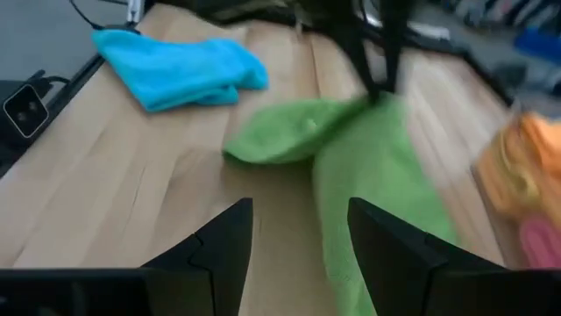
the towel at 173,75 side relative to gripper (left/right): Left
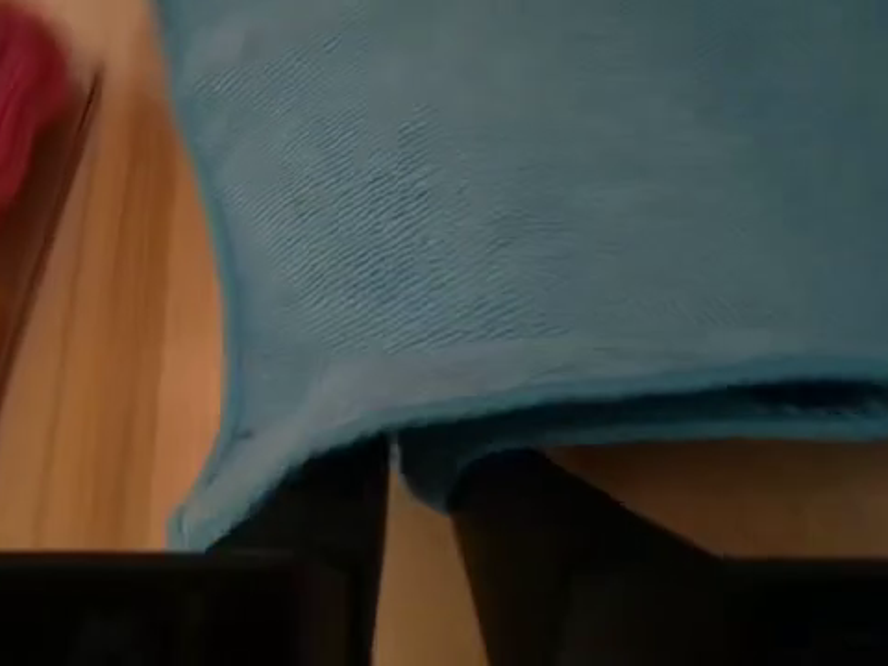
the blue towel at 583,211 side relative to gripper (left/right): Right
